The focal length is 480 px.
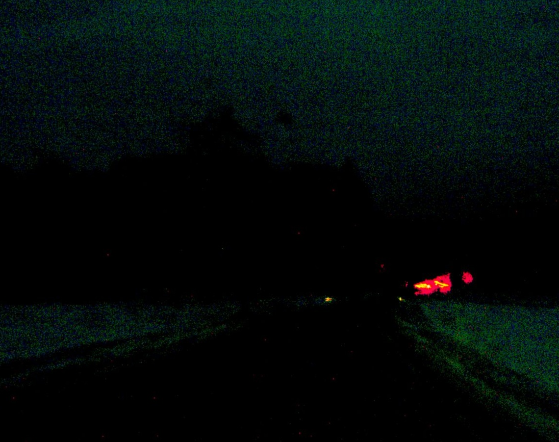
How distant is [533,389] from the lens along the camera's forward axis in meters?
7.20

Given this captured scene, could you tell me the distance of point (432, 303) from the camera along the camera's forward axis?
9761 mm

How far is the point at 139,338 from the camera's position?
50.4 feet

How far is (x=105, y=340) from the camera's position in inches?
592

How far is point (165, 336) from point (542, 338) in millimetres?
13658

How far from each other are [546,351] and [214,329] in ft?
43.1

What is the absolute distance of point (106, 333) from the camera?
16.9 metres

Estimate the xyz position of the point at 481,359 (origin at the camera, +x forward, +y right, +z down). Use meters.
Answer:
(9.63, 4.40, 2.95)

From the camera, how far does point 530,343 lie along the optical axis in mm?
14735

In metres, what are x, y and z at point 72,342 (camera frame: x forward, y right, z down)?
(14.09, -5.90, 3.53)

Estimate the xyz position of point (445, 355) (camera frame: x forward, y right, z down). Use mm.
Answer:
(9633, 3591, 2852)

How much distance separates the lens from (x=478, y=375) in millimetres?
7978

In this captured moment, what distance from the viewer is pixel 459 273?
11.5m

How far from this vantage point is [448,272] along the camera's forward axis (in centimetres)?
1158
